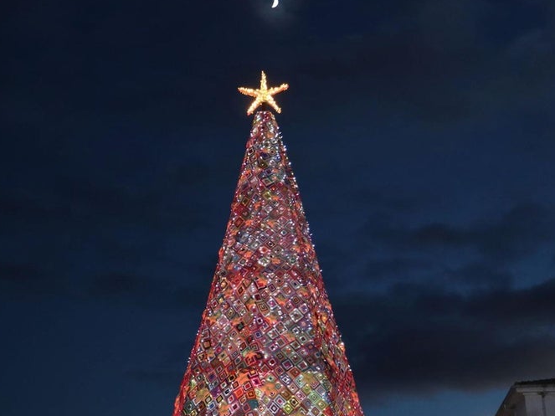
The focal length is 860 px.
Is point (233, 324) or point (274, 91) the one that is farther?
point (274, 91)

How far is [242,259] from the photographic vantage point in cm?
2285

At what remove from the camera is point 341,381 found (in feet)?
72.0

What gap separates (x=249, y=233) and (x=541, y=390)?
50.6 feet

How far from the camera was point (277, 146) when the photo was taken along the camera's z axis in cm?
2452

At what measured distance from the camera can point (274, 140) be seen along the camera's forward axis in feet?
80.7

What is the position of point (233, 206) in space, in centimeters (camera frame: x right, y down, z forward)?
(-121, -5, 2402)

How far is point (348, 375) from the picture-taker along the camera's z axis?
73.8 ft

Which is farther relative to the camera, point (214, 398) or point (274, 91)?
point (274, 91)

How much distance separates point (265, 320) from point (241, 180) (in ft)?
14.6

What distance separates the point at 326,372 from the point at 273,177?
5.68m

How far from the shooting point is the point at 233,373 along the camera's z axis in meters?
21.2

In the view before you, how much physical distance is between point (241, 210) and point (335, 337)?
14.2ft

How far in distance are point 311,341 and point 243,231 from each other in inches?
146

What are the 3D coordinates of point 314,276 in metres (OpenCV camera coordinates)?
(0.98, 1.83, 23.04)

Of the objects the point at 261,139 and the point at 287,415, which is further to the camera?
the point at 261,139

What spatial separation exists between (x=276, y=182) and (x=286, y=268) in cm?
265

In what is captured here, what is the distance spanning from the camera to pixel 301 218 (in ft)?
78.5

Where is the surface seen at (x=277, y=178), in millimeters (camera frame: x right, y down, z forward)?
(0, -812, 23918)

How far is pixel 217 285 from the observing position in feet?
75.4

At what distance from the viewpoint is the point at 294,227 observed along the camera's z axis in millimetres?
23315
